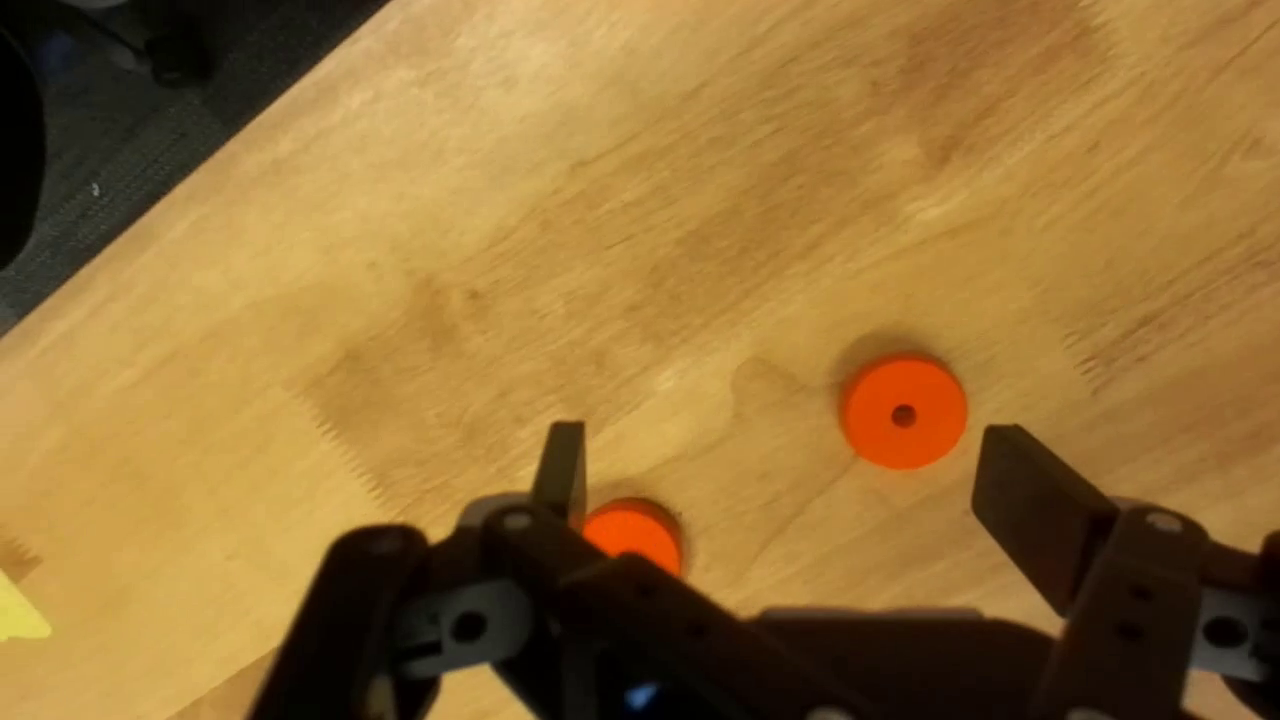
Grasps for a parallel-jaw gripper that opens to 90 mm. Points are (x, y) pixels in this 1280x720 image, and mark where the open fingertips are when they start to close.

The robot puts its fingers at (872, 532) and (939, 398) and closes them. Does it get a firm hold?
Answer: No

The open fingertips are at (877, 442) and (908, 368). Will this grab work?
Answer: No

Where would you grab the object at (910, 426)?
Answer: [[823, 461], [977, 347]]

